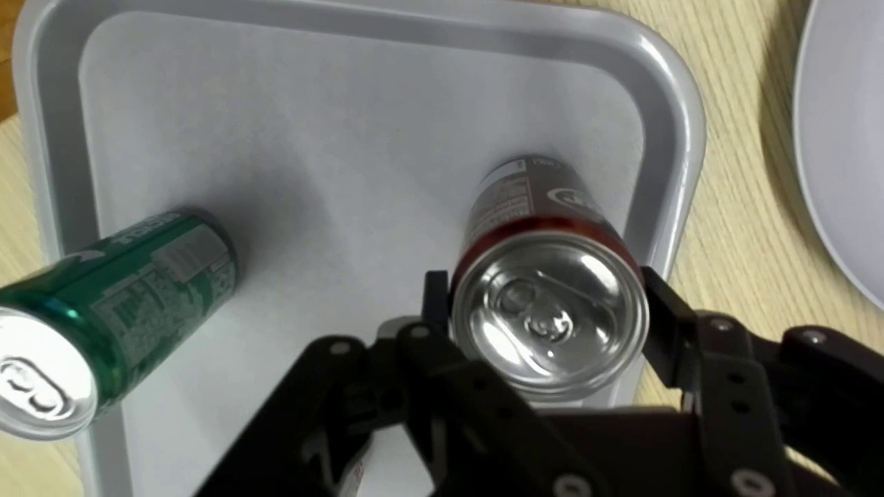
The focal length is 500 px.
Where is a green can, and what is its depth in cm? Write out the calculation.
Location: (166, 277)
Edges: (75, 252), (138, 384)
Span in the image = √((138 − 75)² + (384 − 252)²) = 146 px
True span ≈ 5.1 cm
Distance from the camera = focal length × true span / span in the image = 500 × 5.1 / 146 = 17.5 cm
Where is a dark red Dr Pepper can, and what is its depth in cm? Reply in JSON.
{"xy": [532, 199], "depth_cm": 15.6}
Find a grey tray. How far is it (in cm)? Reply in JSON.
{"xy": [311, 124], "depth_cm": 22.7}
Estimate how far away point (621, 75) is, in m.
0.20
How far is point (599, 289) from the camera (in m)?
0.14
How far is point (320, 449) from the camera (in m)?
0.09
